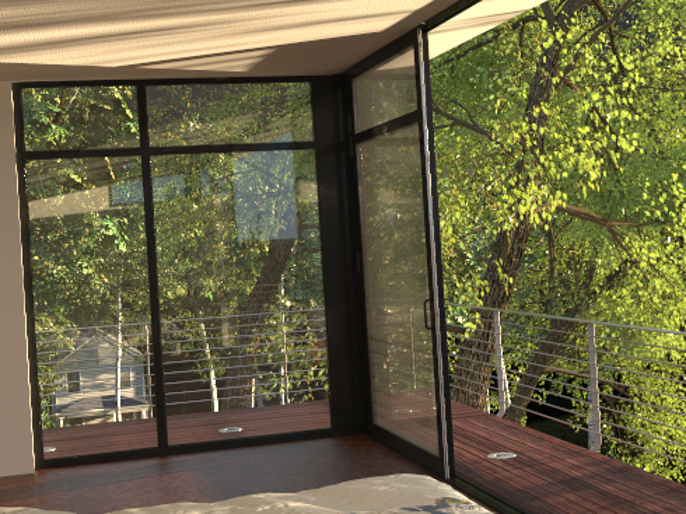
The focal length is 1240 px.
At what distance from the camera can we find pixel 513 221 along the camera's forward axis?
10187 mm

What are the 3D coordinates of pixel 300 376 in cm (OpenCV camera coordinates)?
(-29, 81, 853)

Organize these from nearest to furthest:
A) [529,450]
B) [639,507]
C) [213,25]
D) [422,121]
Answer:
[213,25], [639,507], [422,121], [529,450]

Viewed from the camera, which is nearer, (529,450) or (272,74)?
(529,450)

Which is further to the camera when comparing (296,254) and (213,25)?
(296,254)

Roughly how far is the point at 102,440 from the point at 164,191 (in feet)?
5.48

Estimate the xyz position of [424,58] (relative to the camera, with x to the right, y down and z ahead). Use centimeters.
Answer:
(46, -111, 683)

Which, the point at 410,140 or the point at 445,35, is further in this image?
the point at 445,35

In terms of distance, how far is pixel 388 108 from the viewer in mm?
7445

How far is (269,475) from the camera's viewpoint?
7.35m

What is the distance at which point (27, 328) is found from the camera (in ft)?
26.7

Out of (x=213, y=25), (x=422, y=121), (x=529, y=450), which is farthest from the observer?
(x=529, y=450)

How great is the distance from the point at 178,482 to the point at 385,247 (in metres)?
1.87

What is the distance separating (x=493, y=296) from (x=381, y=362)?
4191 millimetres

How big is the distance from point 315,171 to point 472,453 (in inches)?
89.7

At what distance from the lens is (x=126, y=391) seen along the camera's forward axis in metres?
8.28

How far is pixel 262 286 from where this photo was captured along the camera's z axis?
8.47 metres

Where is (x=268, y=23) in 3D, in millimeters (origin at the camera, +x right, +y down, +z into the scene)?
(-327, -1033, 5484)

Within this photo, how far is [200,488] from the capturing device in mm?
7136

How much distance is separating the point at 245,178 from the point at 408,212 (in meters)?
1.66

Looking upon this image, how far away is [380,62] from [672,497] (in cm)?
317

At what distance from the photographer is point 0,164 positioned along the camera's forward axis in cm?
799

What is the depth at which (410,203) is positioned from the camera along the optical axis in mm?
7108
